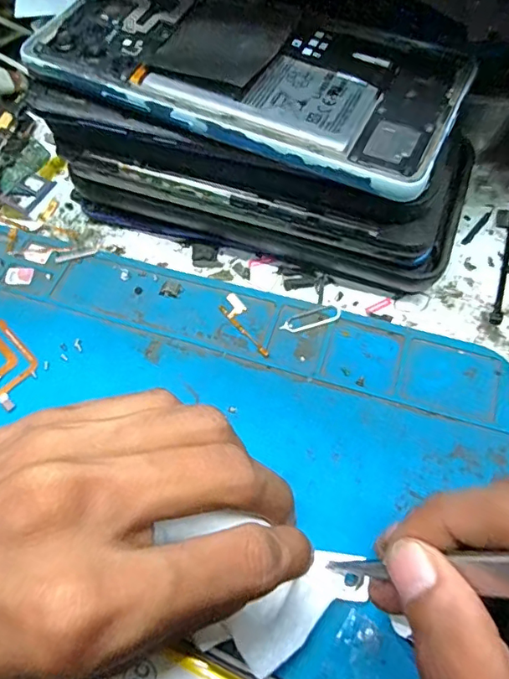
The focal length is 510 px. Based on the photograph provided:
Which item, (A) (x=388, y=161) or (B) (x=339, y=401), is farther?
(B) (x=339, y=401)

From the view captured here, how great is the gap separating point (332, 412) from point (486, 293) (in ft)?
0.288

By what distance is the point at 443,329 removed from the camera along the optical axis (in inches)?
8.30

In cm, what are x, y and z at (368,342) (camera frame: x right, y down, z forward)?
(4.7, 0.1, 20.8)

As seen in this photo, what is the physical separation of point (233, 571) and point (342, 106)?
0.487 ft

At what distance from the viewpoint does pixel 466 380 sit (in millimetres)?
199

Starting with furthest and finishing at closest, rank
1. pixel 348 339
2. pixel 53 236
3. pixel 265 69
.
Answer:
pixel 53 236
pixel 348 339
pixel 265 69

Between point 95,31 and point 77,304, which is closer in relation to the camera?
point 95,31

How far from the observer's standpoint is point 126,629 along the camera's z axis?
0.100m

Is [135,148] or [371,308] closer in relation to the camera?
[135,148]

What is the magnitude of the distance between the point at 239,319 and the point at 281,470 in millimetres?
67

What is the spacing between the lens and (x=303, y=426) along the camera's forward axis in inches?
7.61

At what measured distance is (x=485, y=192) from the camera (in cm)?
24.3

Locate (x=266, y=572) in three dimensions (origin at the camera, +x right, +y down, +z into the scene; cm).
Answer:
(0.3, 5.5, 12.0)

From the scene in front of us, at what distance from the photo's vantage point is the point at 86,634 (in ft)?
0.312

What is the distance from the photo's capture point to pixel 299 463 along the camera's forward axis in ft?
0.612

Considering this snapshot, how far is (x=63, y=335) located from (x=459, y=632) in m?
0.180

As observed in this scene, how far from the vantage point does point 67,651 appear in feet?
0.308

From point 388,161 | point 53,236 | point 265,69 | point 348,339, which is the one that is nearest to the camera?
point 388,161

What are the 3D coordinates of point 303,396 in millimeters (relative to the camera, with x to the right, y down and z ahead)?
(19, 22, 199)

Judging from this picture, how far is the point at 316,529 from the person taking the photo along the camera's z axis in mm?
176

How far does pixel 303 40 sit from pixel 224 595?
0.184 m
